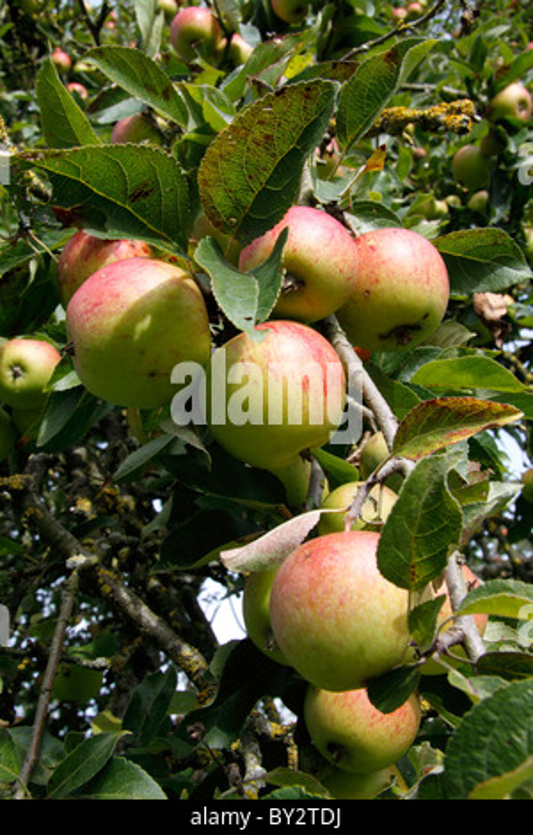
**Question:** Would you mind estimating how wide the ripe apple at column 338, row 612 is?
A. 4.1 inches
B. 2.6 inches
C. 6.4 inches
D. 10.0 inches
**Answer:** B.

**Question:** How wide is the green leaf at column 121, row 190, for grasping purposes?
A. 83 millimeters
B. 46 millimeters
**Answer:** B.

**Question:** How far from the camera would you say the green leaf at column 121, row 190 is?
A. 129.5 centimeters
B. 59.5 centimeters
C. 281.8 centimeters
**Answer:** B.

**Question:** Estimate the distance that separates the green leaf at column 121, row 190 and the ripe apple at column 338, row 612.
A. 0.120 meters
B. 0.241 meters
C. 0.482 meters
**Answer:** B.

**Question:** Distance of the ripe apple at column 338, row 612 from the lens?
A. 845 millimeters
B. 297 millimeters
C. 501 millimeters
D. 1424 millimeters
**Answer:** C.

